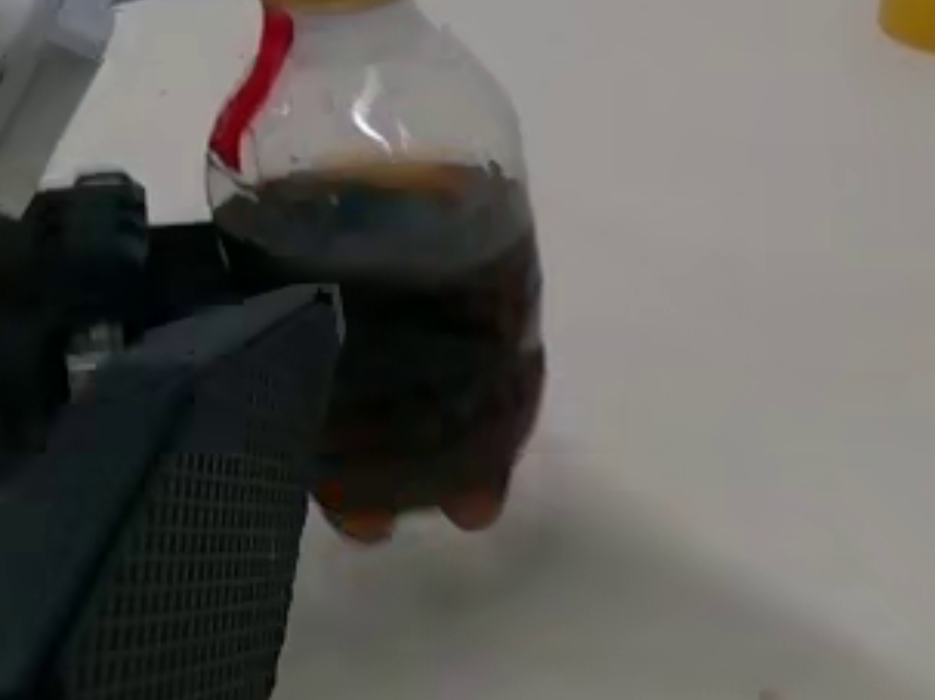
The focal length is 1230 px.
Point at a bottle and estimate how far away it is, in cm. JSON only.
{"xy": [396, 115], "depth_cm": 24.4}
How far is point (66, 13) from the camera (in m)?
0.211
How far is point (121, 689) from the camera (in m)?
0.064
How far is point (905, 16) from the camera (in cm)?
67.2
